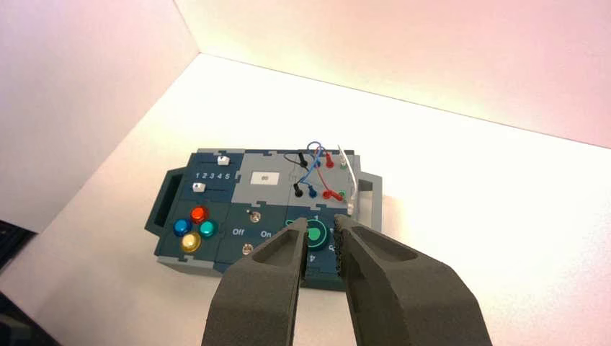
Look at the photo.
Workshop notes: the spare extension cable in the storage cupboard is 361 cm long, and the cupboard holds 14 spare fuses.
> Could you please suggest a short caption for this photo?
Gripper above an electronic task board
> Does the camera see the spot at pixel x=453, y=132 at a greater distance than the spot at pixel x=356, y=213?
Yes
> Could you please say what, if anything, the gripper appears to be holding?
Nothing that can be seen
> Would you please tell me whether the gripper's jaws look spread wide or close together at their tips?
Close together at the tips
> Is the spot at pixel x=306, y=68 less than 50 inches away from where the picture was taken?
Yes
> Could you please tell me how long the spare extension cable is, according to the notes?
The spare extension cable is 361 cm long.
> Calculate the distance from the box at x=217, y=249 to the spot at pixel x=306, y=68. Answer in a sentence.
A straight line from the box at x=217, y=249 to the spot at pixel x=306, y=68 would be 18.6 inches long.
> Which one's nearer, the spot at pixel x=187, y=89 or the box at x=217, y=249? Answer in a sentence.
Between the spot at pixel x=187, y=89 and the box at x=217, y=249, the one closer to the camera is the box at x=217, y=249.
